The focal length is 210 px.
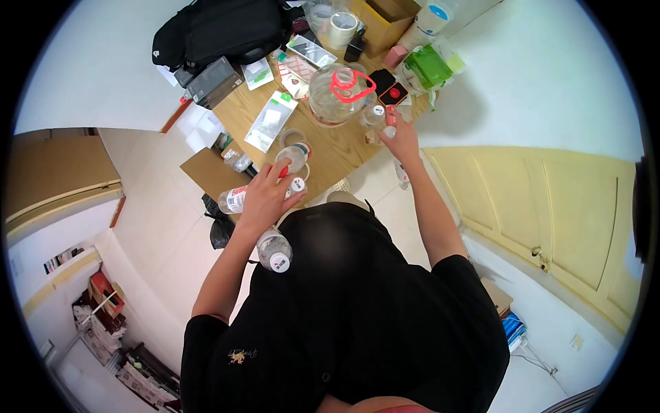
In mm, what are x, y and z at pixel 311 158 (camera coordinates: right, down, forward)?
(-54, -197, 750)

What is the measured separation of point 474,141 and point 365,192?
0.866 m

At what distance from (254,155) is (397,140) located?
1.659ft

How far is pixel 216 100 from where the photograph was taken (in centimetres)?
66.9

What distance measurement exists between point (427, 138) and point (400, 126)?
950 millimetres

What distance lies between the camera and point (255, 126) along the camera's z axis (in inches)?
26.83

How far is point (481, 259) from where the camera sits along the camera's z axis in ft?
4.620

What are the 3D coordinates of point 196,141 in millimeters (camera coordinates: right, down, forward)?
(-904, -497, 1202)

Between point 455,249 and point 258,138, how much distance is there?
0.691 metres

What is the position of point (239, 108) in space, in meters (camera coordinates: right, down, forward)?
(-0.329, -0.393, 0.679)

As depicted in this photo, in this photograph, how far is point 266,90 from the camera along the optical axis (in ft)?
2.227

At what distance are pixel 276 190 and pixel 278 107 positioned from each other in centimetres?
45.1

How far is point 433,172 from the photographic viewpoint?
157.6 cm

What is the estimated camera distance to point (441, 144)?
116.0cm

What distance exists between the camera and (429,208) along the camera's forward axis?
42.3 centimetres

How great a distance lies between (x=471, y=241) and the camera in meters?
1.519

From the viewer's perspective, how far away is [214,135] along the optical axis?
1.091m
